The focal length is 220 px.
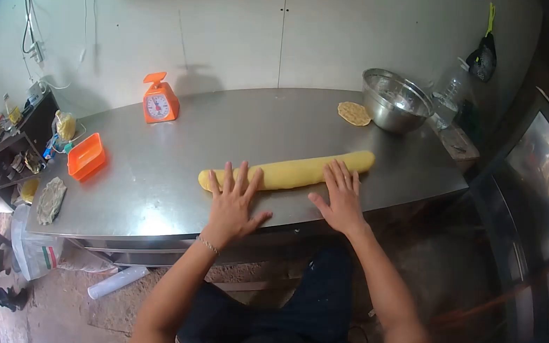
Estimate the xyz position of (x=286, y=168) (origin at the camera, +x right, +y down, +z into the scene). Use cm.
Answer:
(3.0, -0.8, 53.2)

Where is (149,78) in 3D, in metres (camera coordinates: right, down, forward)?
(-0.417, -0.315, 0.585)

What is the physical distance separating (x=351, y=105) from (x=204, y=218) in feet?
2.320

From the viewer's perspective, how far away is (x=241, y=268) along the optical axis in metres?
1.105

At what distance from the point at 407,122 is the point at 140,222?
0.911m

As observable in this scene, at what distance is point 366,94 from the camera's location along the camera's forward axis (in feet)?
2.299

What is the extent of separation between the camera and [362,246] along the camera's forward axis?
43.7 cm

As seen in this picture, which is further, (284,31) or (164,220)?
(284,31)

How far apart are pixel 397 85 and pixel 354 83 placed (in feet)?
0.687

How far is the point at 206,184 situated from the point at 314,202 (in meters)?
0.262

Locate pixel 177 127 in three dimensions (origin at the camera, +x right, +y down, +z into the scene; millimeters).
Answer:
(-337, -154, 682)

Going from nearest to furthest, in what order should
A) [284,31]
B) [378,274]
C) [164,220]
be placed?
[378,274]
[164,220]
[284,31]

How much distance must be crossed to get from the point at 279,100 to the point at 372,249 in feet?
2.007

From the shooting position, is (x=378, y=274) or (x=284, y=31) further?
(x=284, y=31)

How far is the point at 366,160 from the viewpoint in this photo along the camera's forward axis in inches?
22.57

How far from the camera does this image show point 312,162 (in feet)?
1.809

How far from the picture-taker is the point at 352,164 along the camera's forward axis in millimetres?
560

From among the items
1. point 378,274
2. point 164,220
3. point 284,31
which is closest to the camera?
point 378,274

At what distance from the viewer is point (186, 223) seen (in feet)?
1.573

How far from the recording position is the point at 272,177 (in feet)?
1.707

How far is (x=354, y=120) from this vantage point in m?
0.769

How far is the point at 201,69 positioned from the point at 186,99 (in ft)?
0.413
